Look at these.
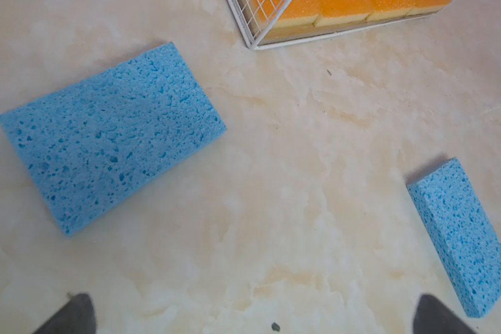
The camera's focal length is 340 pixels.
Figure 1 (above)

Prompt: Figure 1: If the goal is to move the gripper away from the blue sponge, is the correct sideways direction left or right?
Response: Right.

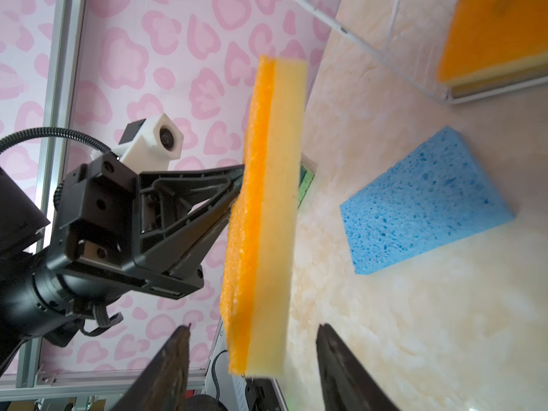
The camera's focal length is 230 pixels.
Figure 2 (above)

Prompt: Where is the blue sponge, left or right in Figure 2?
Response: Right.

